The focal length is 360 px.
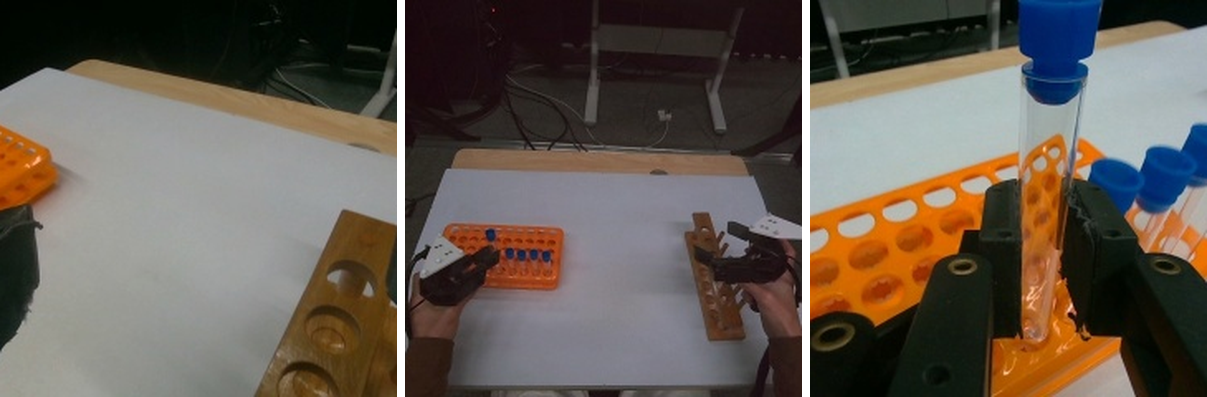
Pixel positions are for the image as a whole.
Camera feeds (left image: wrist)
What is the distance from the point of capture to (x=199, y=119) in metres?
0.46

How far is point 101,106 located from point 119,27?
4.211 ft

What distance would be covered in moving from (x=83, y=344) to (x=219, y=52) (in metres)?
1.52

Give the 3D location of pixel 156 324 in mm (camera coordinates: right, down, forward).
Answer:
(-31, 91, 256)

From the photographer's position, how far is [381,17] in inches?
72.22

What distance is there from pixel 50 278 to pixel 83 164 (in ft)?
0.52

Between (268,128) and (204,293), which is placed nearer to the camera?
(204,293)

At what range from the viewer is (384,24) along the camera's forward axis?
1.85 metres

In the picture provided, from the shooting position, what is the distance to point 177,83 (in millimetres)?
588

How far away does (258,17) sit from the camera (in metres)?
1.72

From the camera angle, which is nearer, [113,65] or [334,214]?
[334,214]

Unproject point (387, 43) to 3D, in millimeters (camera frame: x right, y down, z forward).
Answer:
(974, -800, 1914)

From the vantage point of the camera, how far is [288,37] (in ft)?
6.43

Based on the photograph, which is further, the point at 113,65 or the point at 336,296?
the point at 113,65

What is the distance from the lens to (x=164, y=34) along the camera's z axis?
1583 mm

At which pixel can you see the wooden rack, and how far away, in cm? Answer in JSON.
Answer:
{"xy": [336, 330], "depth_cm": 16.6}

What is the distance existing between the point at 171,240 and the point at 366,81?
5.880 ft

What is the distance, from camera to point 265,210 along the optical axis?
13.03 inches
